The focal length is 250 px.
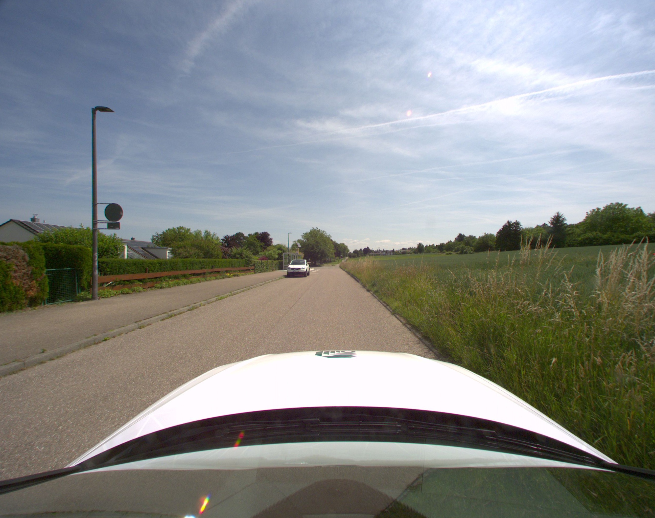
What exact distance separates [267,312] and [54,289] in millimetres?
6686

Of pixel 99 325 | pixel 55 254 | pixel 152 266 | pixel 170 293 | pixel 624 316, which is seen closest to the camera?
pixel 624 316

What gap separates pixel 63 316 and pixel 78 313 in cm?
34

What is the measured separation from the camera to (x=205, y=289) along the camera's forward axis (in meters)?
11.5

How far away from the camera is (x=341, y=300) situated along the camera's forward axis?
29.8ft

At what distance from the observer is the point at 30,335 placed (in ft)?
15.0

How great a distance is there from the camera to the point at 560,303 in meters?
2.53

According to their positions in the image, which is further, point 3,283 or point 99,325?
point 3,283

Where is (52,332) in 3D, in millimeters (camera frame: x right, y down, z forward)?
(-5345, 1418, 4685)

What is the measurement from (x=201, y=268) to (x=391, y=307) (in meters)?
12.6

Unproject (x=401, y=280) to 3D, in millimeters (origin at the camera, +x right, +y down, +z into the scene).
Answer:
(2404, 799, 8535)

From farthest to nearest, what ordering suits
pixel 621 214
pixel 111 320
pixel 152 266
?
pixel 621 214 > pixel 152 266 > pixel 111 320

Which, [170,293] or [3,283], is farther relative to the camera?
[170,293]

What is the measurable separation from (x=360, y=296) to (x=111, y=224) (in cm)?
893

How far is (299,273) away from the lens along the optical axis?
22.0 metres

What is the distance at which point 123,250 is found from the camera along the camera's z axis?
36.9 feet

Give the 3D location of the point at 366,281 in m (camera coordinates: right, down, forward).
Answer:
(1.82, 1.25, 13.16)

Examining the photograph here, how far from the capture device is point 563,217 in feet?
240

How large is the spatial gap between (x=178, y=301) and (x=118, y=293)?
275 centimetres

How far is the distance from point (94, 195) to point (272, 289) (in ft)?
24.3

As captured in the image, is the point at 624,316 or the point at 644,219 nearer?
the point at 624,316

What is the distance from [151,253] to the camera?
1683 inches

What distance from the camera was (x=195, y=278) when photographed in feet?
46.5
